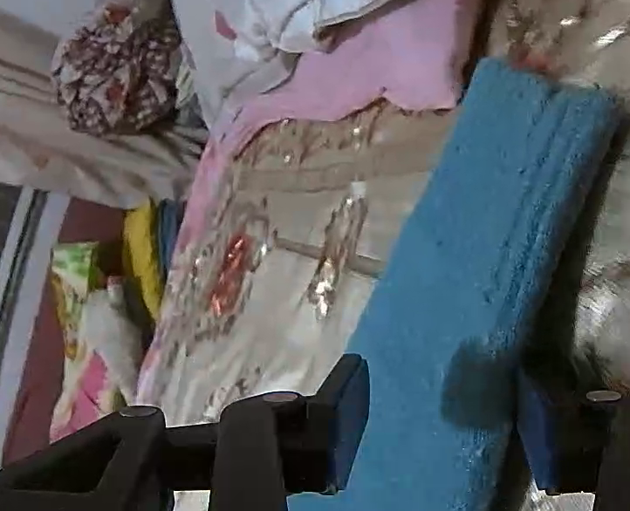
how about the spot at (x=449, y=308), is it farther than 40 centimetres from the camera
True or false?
false
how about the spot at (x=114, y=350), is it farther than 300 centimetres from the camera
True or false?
false
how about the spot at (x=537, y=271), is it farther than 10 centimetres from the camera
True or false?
true
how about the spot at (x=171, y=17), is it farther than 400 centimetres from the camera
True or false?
false
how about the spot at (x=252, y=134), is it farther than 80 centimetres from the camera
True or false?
false
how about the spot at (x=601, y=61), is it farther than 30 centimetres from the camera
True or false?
false
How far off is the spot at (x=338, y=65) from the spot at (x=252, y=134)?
30.7 centimetres
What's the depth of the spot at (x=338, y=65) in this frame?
36.1 centimetres
